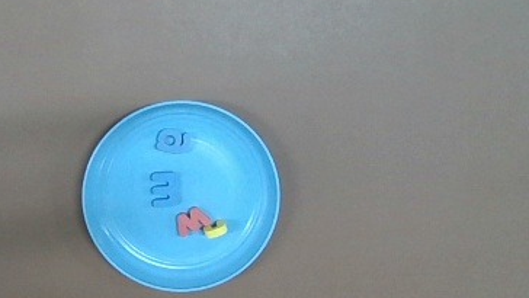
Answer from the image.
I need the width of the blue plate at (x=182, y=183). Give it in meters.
roughly 0.198 meters
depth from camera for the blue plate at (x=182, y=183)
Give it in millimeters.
That's 581 millimeters.
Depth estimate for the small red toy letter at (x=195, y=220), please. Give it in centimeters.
Approximately 58.8 centimeters.
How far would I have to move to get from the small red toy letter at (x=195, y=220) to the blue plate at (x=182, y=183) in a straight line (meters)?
~0.041 meters
